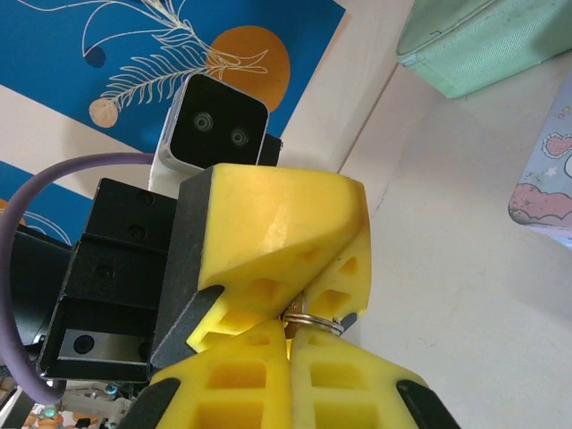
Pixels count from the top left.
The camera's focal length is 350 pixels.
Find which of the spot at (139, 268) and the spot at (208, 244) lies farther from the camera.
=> Probably the spot at (139, 268).
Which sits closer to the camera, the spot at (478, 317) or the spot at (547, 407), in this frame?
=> The spot at (547, 407), it seems.
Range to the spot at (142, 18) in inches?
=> It's roughly 23.4 inches from the lens.
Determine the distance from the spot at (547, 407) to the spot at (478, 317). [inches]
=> About 3.0 inches apart.
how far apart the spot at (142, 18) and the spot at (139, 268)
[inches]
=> The distance is about 24.3 inches.
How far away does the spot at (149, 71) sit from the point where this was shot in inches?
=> Roughly 24.4 inches from the viewpoint.
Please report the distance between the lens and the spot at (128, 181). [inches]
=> Roughly 24.9 inches from the viewpoint.
